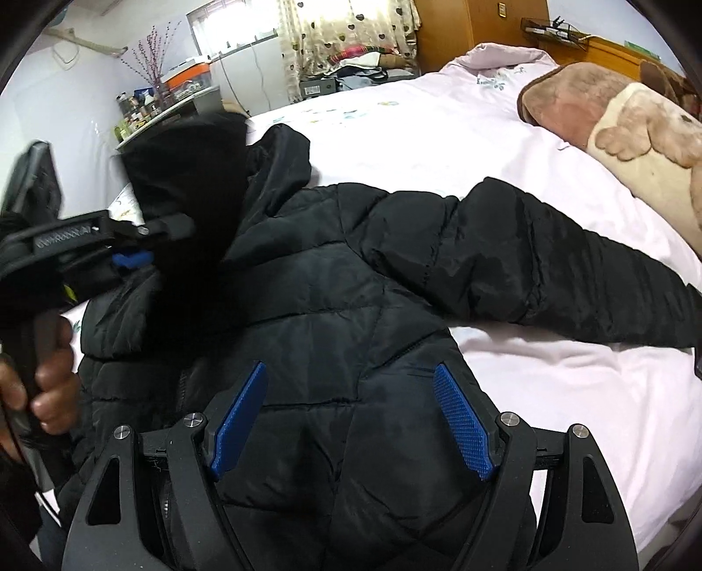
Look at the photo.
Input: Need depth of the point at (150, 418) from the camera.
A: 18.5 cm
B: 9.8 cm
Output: A
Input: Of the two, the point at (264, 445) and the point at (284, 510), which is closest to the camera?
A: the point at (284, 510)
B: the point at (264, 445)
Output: A
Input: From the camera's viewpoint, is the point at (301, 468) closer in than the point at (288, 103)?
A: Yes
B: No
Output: A
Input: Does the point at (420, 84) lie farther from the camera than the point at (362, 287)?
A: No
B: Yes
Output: B
